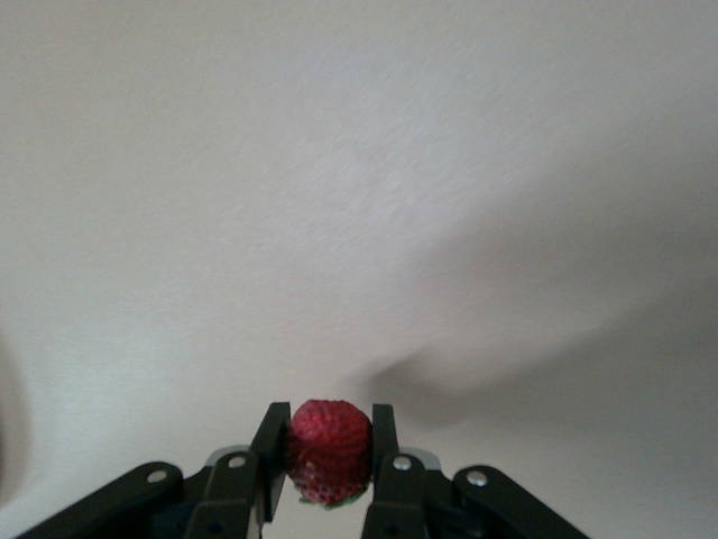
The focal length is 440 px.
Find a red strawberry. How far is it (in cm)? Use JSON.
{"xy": [328, 449], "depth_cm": 13.0}
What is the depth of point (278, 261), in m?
0.203
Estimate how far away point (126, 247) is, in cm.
23.0
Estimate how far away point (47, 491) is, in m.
0.285
